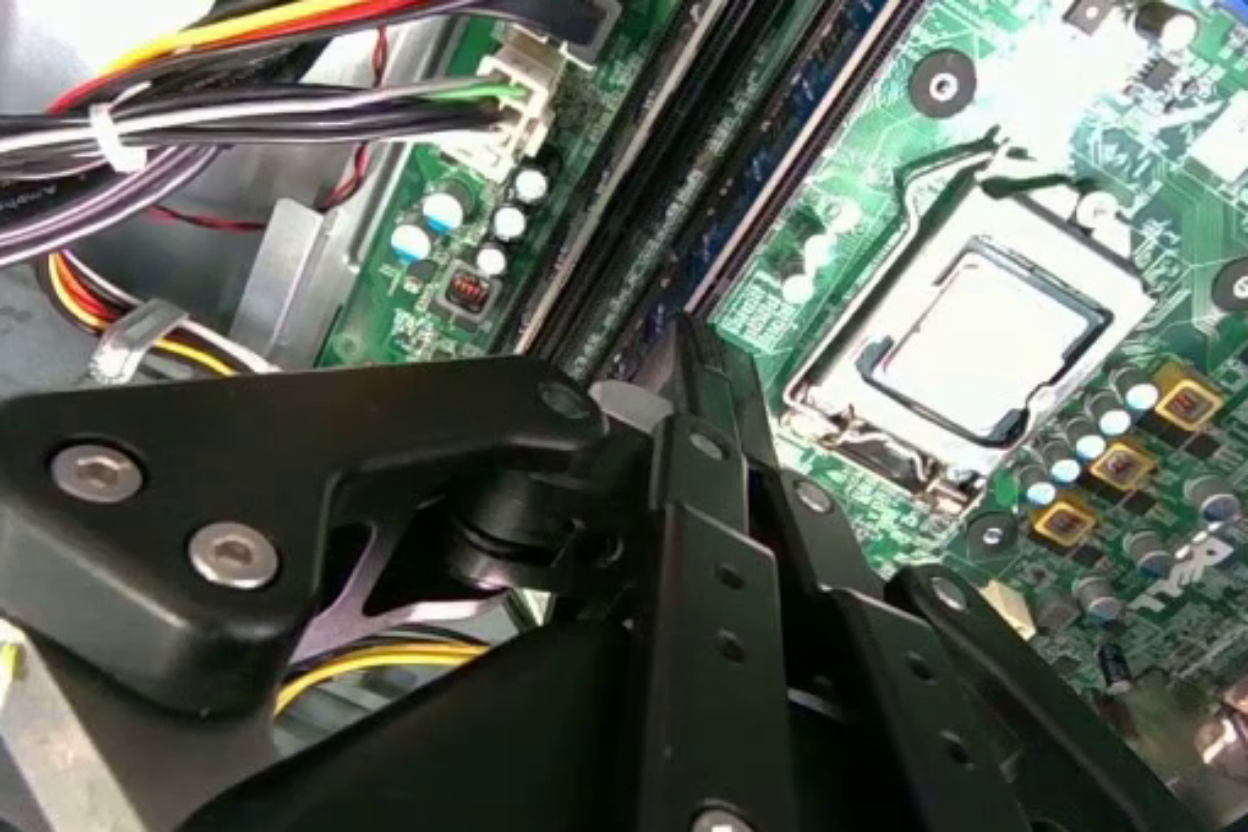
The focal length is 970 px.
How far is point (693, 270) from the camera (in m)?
0.191
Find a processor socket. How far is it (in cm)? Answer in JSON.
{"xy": [999, 304], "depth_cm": 19.2}
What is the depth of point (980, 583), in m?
0.238
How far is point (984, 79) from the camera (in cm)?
17.3
